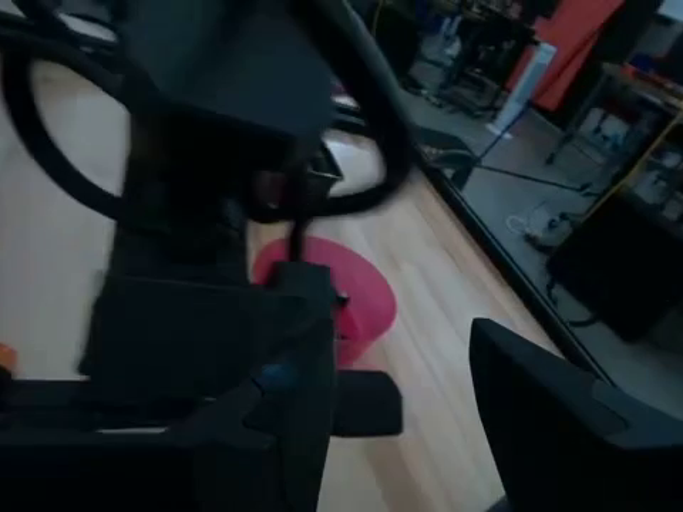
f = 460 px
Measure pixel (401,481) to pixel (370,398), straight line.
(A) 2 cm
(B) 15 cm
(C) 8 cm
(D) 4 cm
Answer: (B)
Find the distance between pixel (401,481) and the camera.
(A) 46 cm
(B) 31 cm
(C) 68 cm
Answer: (B)
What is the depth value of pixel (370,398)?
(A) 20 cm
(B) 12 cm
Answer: (A)
